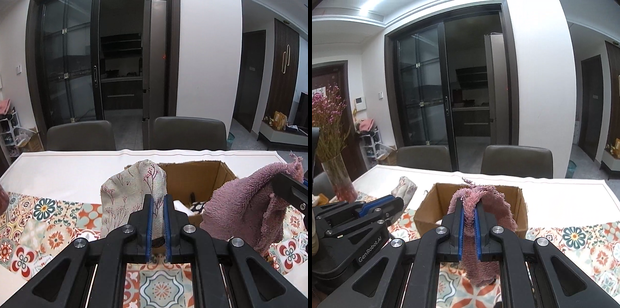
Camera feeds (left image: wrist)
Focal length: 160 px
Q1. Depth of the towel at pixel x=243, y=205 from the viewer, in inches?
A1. About 4.8 in

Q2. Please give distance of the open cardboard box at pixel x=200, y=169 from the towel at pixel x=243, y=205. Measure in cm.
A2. About 24.7 cm

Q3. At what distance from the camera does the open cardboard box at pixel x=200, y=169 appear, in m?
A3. About 0.367 m

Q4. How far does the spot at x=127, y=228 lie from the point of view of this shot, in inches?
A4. About 3.1 in

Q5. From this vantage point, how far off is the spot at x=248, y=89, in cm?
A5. About 265.2 cm

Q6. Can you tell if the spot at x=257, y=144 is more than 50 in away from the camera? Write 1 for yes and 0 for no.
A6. 1

